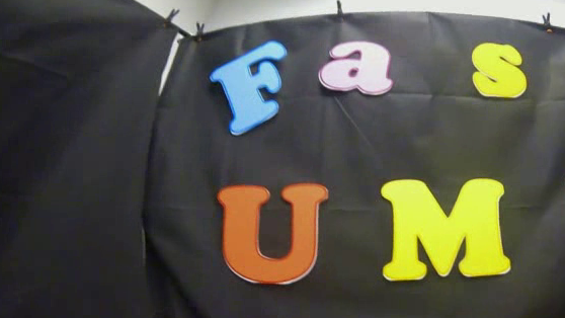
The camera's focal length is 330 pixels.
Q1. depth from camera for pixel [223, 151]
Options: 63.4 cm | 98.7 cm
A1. 98.7 cm

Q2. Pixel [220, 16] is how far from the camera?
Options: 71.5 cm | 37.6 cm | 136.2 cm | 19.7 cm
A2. 136.2 cm

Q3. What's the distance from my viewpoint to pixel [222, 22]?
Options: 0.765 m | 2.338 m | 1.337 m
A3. 1.337 m

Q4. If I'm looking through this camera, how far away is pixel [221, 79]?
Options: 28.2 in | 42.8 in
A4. 42.8 in

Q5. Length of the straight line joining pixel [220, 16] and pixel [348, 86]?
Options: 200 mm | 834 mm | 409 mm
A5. 834 mm

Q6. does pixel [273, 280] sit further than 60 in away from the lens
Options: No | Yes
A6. No

